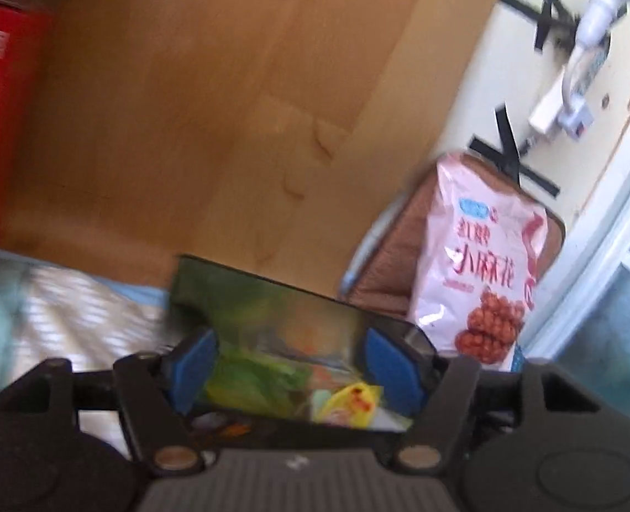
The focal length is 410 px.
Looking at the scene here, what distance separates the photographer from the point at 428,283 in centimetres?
40.4

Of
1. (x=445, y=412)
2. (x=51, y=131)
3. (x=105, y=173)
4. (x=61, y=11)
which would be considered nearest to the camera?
(x=445, y=412)

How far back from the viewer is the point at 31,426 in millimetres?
60

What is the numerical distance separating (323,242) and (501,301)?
0.667 ft

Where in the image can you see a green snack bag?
[256,386]

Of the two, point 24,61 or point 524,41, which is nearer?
point 24,61

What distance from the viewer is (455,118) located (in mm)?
405

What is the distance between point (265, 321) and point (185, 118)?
17.0 cm

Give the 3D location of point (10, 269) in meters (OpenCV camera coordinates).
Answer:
(-0.226, 0.013, 0.246)

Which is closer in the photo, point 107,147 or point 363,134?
point 107,147

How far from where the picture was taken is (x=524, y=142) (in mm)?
454

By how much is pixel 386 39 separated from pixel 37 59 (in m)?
0.27

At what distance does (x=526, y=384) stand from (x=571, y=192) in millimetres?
607

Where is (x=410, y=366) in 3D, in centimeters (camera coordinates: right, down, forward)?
(2.7, 3.1, 11.1)

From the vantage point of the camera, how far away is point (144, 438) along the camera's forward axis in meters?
0.06

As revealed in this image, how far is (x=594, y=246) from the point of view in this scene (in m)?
0.57

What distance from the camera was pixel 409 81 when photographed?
33.7 cm

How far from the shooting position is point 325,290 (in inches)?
18.61
